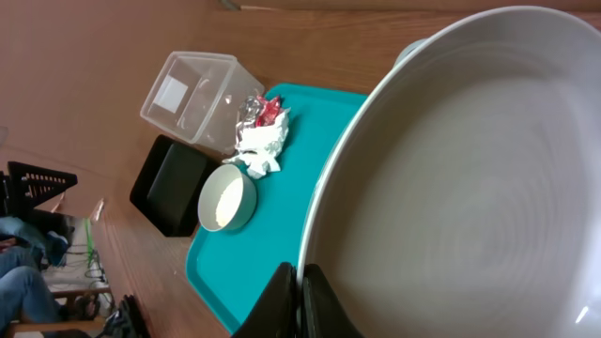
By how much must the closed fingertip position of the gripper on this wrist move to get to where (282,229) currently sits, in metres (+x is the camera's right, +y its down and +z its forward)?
(-0.024, 0.063, 0.388)

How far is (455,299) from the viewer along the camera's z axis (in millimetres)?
143

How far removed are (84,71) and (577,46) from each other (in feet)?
3.334

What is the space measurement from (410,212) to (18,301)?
2058 mm

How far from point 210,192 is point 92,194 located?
0.607 meters

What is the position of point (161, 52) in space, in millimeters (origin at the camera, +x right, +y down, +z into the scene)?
(-420, -356, 931)

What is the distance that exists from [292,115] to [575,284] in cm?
45.4

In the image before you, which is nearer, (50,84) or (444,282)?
(444,282)

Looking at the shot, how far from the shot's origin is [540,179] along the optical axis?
0.146 metres

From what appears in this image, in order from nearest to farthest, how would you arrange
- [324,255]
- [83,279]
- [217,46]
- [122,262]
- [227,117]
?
1. [324,255]
2. [227,117]
3. [122,262]
4. [217,46]
5. [83,279]

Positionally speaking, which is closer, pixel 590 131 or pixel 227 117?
pixel 590 131

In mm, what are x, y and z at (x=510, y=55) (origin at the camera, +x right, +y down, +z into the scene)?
(87, -46, 124)

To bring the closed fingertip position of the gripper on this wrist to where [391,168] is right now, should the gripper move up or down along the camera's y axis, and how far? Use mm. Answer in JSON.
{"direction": "up", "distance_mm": 35}

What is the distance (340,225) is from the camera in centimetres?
11.7

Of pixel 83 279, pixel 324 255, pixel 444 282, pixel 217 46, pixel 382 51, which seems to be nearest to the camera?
pixel 324 255

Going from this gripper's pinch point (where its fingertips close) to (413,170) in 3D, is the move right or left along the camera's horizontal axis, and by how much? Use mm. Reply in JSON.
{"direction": "right", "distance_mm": 49}

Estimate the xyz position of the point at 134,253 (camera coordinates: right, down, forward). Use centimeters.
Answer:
(-40.1, 21.2, 74.4)

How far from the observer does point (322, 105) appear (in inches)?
20.43

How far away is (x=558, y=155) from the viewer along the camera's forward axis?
146 millimetres

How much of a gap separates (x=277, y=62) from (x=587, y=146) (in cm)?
57.3

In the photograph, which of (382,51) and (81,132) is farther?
(81,132)

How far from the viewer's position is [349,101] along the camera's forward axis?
0.481 meters

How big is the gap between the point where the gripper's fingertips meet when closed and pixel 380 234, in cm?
4.8

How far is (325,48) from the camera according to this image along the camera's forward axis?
57.0cm

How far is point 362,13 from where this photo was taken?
0.541 meters

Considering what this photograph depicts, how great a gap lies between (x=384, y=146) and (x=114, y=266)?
882 mm

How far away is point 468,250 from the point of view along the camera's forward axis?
142mm
